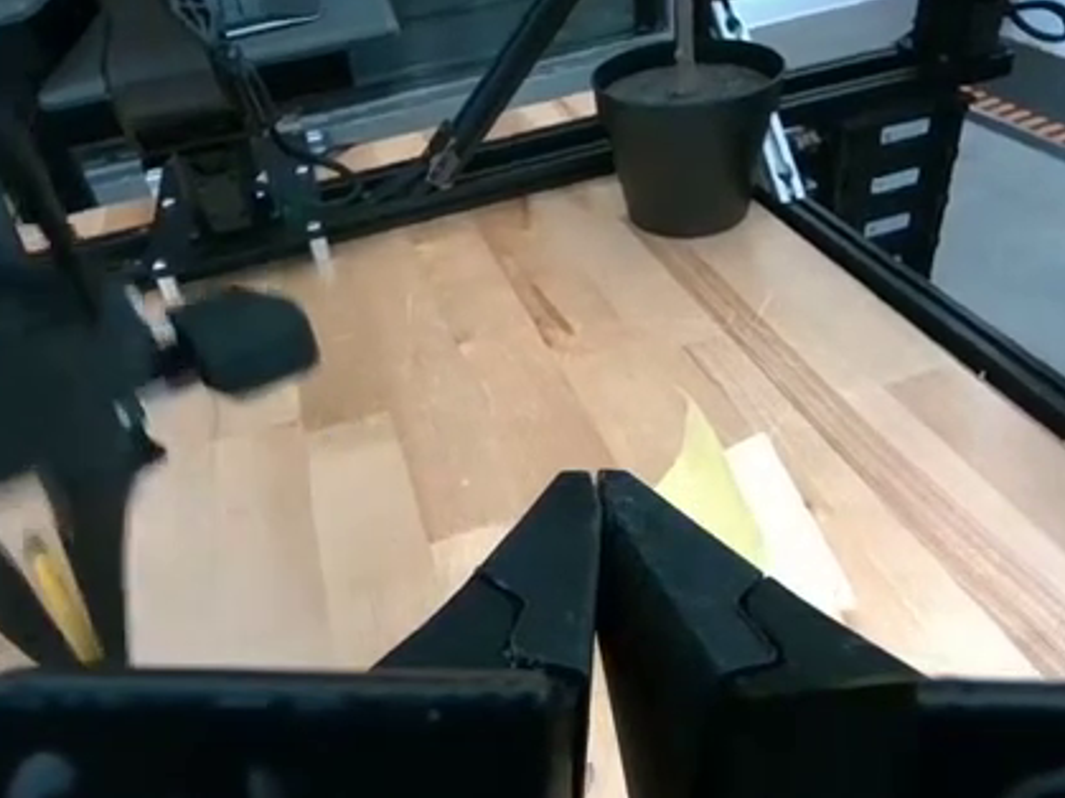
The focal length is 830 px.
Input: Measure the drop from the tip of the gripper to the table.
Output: about 195mm
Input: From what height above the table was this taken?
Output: about 278mm
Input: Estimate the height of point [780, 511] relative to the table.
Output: about 50mm
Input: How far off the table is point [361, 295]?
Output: about 0mm
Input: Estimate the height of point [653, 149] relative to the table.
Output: about 65mm
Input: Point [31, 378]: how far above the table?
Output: about 178mm
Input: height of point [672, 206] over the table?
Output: about 24mm
